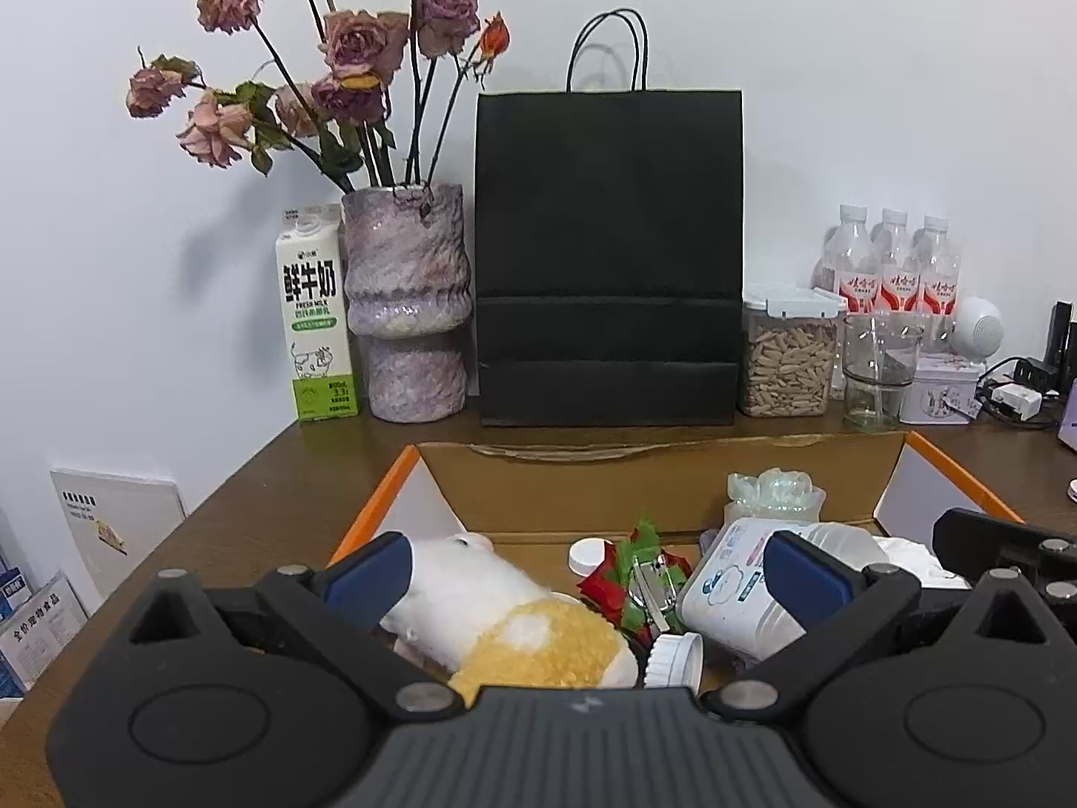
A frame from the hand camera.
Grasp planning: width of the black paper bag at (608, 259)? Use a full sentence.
The real-world width of the black paper bag at (608, 259) is close to 25.2 centimetres.

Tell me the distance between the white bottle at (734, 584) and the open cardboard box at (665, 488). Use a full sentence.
The actual distance between the white bottle at (734, 584) and the open cardboard box at (665, 488) is close to 11.9 centimetres.

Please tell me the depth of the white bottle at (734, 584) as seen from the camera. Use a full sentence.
From where the picture was taken, the white bottle at (734, 584) is about 22.8 centimetres away.

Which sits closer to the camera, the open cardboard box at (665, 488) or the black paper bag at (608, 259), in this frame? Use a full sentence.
Looking at the open cardboard box at (665, 488) and the black paper bag at (608, 259), the camera sits closer to the open cardboard box.

